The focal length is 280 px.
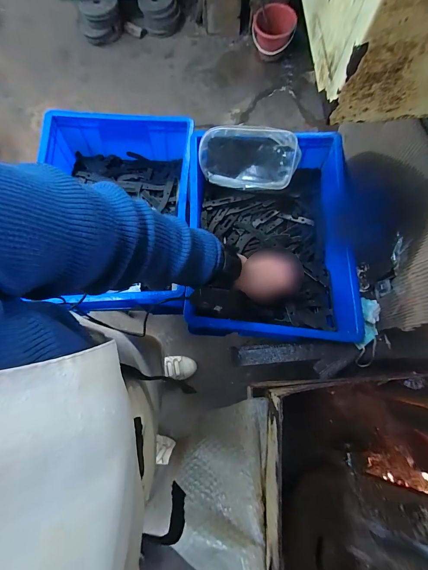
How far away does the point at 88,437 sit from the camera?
0.528ft

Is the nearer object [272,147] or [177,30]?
[272,147]

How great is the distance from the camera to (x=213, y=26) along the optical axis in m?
1.56

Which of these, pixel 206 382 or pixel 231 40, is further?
pixel 231 40

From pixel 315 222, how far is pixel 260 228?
120mm

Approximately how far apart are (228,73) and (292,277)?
5.556 feet

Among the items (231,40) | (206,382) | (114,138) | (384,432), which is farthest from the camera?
(231,40)

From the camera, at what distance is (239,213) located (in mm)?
614

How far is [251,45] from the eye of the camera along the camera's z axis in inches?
63.92

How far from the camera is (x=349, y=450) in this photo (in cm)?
46.3

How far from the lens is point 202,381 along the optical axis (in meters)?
1.18

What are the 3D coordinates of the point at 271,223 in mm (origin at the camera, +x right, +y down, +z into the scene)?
(125, -134, 615)

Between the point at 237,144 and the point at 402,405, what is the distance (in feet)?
1.84

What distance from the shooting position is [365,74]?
0.21 m

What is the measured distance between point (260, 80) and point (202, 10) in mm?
472

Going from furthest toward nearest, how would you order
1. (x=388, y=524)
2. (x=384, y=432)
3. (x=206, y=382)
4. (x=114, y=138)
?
(x=206, y=382) → (x=114, y=138) → (x=384, y=432) → (x=388, y=524)

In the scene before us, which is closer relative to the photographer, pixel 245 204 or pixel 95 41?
pixel 245 204

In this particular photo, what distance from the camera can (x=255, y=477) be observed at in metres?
0.43

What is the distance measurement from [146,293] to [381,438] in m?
0.50

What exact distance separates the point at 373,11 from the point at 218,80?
184.2 centimetres

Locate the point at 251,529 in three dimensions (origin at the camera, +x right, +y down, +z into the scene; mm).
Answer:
(56, 367, 426)

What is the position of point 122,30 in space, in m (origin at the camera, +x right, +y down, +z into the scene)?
(-0.537, -1.507, 1.675)

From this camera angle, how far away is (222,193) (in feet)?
2.03
